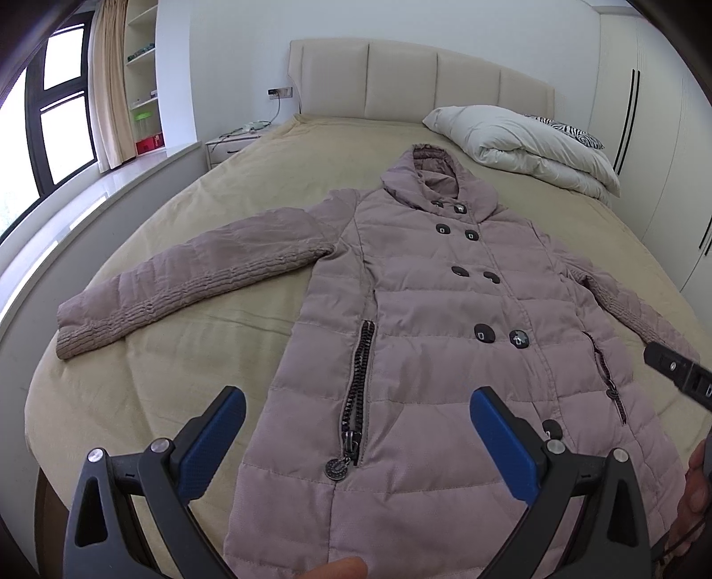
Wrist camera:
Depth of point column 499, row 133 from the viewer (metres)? 0.743 metres
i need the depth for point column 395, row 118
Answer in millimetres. 1346 millimetres
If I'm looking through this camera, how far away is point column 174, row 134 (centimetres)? 124.6 centimetres
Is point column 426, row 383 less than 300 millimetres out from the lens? yes
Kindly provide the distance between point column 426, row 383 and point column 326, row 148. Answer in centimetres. 84.1 centimetres
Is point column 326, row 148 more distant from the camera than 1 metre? no
